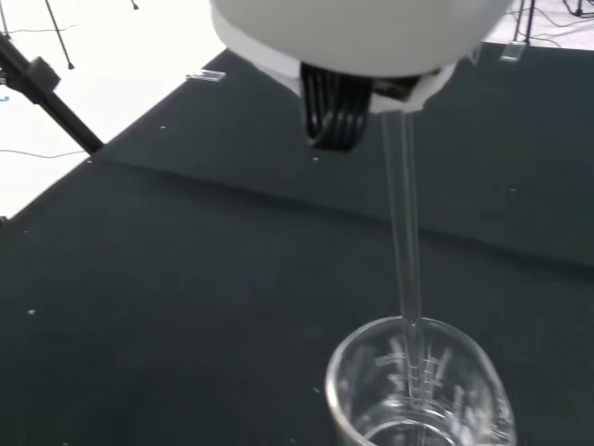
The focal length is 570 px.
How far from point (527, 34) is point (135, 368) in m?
2.323

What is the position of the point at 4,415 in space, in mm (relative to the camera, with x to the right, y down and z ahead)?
(-185, 120, 358)

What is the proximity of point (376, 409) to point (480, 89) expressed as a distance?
0.407 meters

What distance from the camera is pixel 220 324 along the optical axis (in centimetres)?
39.2

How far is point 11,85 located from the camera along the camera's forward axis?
559 mm

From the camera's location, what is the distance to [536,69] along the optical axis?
0.606 meters

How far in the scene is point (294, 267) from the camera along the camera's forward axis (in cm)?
42.5

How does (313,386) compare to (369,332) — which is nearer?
(369,332)

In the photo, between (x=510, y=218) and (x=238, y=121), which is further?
(x=238, y=121)

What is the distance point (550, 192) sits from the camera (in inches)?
17.92

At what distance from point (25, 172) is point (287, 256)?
5.632 ft

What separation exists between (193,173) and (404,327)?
1.086 feet

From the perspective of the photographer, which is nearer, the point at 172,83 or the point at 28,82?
the point at 28,82

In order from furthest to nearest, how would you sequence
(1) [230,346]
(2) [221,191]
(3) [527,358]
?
1. (2) [221,191]
2. (1) [230,346]
3. (3) [527,358]

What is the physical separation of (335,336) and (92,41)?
8.885 feet

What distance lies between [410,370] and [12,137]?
2.141 m

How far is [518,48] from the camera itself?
646 mm

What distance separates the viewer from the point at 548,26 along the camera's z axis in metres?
2.401

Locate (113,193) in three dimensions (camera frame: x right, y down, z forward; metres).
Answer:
(-0.172, -0.028, 0.526)

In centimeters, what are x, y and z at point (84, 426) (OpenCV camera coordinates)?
(-13.0, 12.2, 34.6)

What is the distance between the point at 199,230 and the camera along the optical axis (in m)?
0.471

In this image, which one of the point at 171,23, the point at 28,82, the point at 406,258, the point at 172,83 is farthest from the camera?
the point at 171,23

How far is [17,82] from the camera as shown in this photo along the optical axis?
21.87 inches
